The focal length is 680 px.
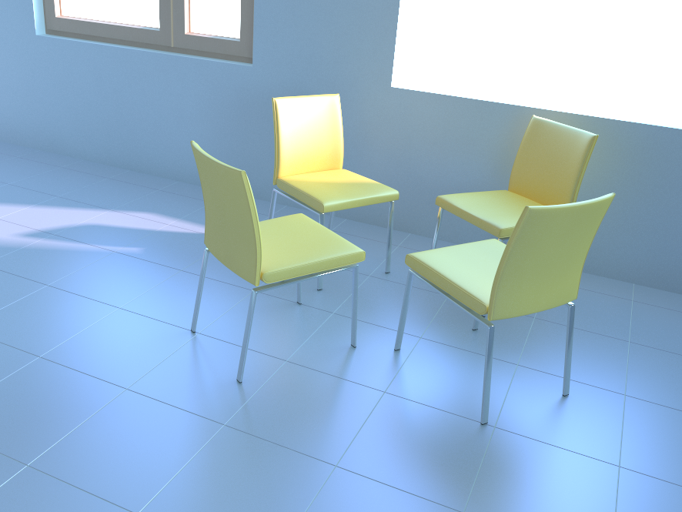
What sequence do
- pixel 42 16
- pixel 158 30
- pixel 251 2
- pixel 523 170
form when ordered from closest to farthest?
pixel 523 170 → pixel 251 2 → pixel 158 30 → pixel 42 16

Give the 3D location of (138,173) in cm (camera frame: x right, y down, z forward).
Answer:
(-120, -49, 401)

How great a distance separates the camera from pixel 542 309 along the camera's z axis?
2.05 metres

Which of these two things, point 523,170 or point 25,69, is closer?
point 523,170

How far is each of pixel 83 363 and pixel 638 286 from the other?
7.70 feet

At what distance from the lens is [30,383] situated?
209cm

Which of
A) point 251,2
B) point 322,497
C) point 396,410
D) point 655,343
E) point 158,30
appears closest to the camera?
point 322,497

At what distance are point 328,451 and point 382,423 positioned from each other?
213 millimetres

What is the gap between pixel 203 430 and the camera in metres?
1.95

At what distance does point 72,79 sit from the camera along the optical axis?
3.98 m

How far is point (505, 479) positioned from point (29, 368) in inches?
58.3

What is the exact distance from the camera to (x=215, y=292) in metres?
2.72

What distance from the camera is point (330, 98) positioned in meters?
3.02

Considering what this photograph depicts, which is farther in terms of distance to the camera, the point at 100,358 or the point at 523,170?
the point at 523,170

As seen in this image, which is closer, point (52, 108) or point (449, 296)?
point (449, 296)

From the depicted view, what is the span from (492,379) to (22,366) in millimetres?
1530

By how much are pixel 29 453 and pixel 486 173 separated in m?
2.24

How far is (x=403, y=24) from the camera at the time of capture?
3.20m

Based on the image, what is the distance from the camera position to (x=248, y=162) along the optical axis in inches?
146

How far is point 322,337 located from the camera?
247cm

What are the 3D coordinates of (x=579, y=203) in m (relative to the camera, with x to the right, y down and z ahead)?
(0.65, -0.14, 1.87)

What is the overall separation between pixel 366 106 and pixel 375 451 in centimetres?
189

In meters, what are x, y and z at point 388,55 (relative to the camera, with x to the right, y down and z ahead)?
(0.22, -0.94, 3.18)
